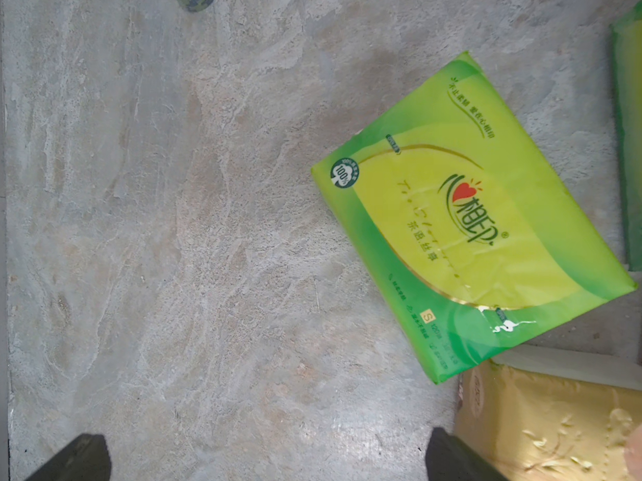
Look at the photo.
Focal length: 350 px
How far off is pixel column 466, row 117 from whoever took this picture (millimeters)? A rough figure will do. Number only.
183

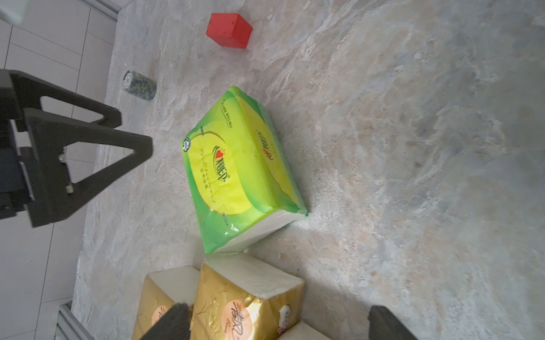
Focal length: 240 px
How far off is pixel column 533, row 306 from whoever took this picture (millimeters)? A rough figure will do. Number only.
148

